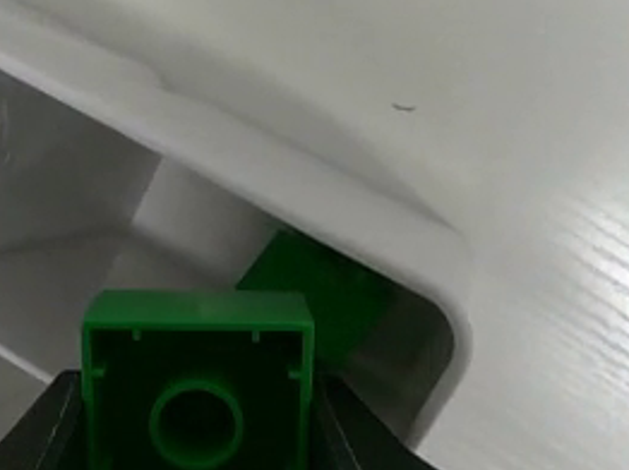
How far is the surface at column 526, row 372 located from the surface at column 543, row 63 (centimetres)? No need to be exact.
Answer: 8
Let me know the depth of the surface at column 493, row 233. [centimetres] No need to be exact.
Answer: 25
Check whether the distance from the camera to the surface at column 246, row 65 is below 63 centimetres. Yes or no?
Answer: Yes.
